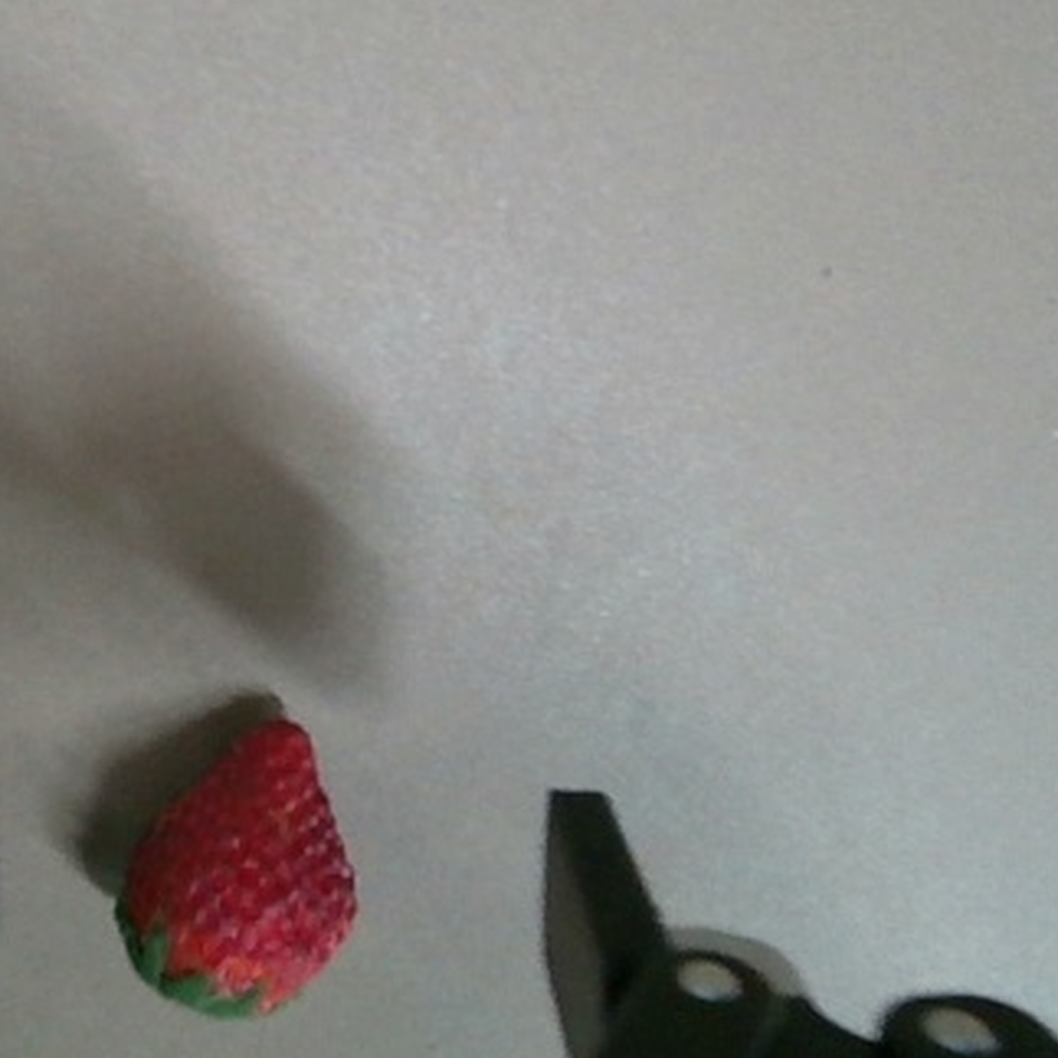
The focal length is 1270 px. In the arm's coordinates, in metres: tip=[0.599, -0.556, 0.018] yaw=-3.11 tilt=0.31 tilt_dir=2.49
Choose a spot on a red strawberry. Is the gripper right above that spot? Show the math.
Red strawberry: pixel (240, 902)
Going straight down, the gripper lands at: (262, 868)
Error right in the image ~ -0.003 m
Error up in the image ~ -0.003 m
Image right, in the arm's axes = (cos(yaw), sin(yaw)) = (cos(-3.11), sin(-3.11)) = (-1.000, -0.032)
Image up, in the arm's axes = (-sin(yaw), cos(yaw)) = (0.032, -1.000)
Move = error right * image right + error up * image up = -0.003 * (-1.000, -0.032) + (-0.003) * (0.032, -1.000) = (0.003, 0.003) m
Target = tip + move = (0.599, -0.556) + (0.003, 0.003) = (0.602, -0.553) m
Length of the move = sqrt(0.003**2 + 0.003**2) = 0.004 m
Lined up (within 0.02 m)? 0.004 < 0.02, so yes
